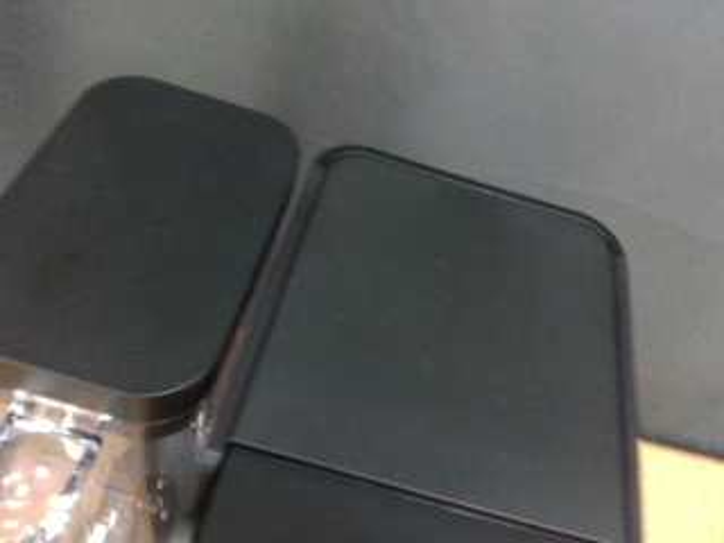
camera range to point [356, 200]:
0.235 metres.
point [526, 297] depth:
0.227 metres.
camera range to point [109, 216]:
0.207 metres.
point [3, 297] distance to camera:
0.183 metres.
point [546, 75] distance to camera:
0.384 metres.
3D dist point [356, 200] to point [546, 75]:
0.198 metres.
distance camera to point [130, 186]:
0.215 metres.
